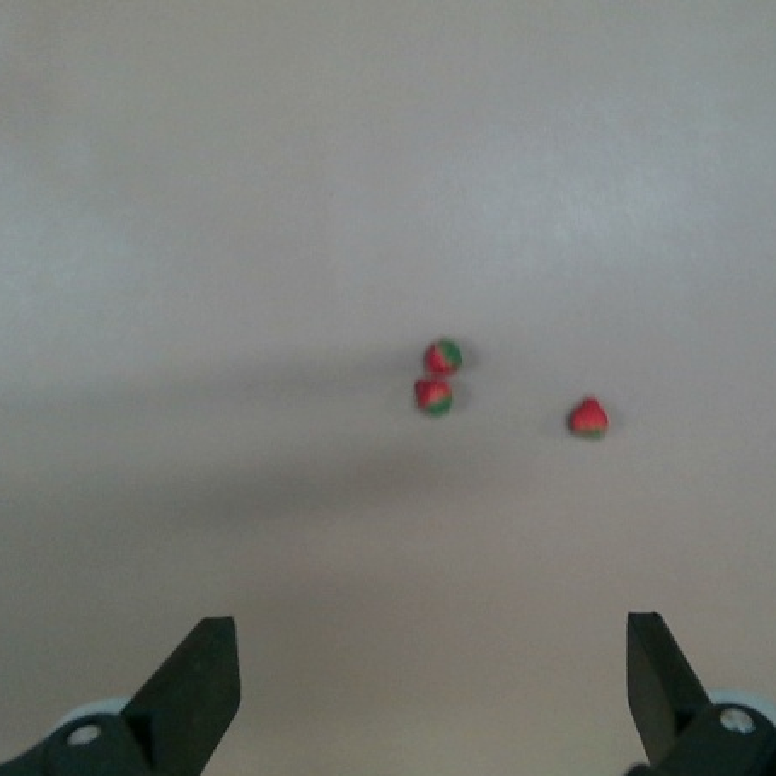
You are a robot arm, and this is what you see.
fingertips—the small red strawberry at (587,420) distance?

16.8 inches away.

